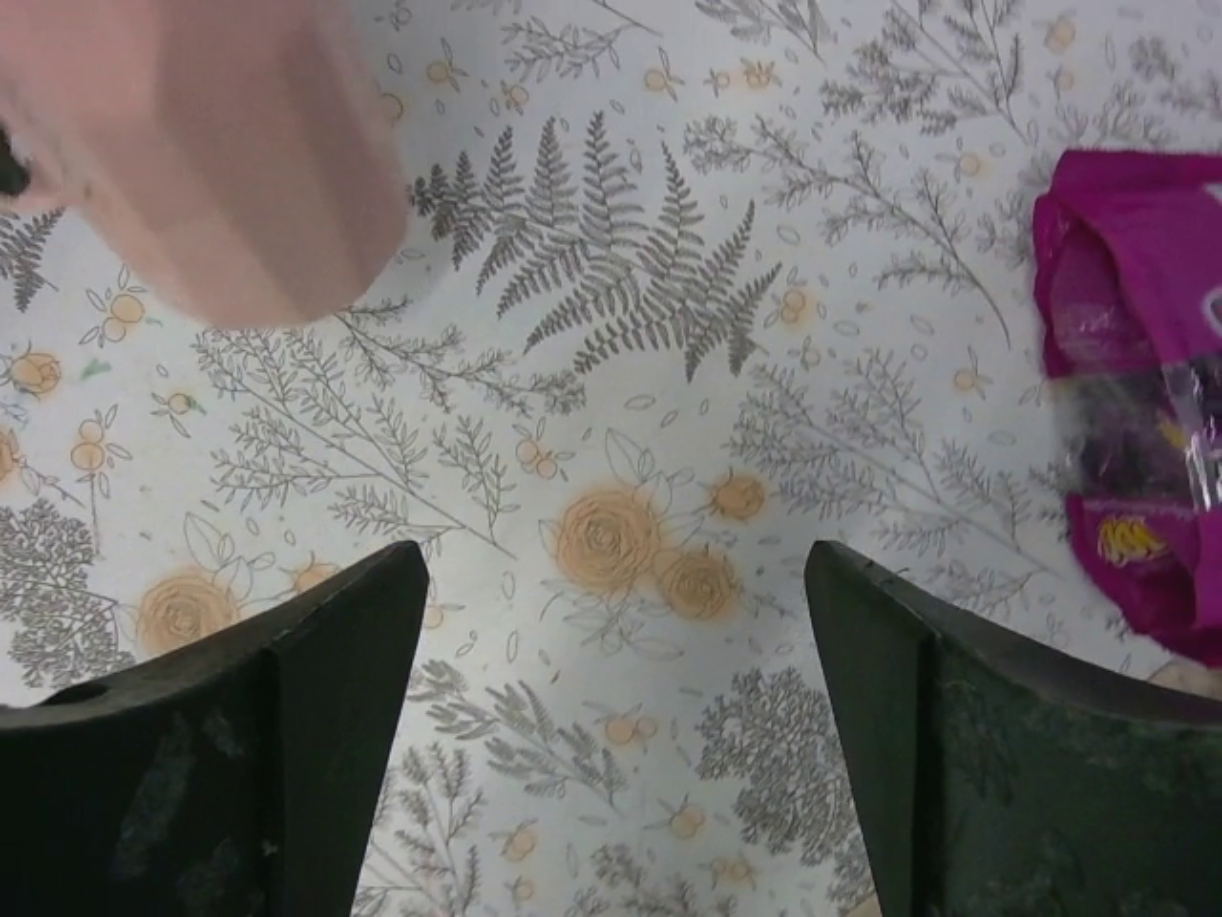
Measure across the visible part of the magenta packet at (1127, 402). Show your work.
True size ≈ 17.3 cm
Endpoints: (1127, 153), (1127, 619)
Size in pixels = 619 - 153 = 466 px
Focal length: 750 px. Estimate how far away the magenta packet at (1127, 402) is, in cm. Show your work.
Distance = focal length × true size / size in pixels = 750 × 17.3 / 466 = 27.8 cm
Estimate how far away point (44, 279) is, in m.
0.295
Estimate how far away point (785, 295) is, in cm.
30.7
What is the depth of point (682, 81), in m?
0.305
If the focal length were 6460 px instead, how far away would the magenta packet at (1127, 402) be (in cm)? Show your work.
Distance = focal length × true size / size in pixels = 6460 × 17.3 / 466 = 239.8 cm
